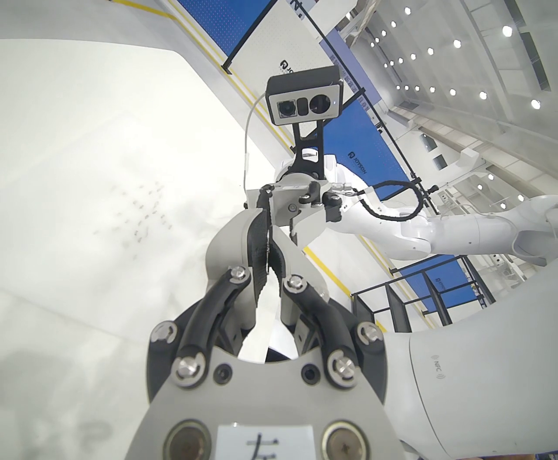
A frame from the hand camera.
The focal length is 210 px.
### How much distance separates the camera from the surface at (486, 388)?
Roughly 0.9 feet.

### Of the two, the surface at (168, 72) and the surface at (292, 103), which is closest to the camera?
The surface at (292, 103).

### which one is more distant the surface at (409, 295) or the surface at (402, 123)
The surface at (402, 123).

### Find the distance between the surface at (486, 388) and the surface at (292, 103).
Roughly 1.5 feet.

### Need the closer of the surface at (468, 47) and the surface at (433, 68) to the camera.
The surface at (468, 47).

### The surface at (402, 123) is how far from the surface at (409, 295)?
Roughly 15.2 feet.

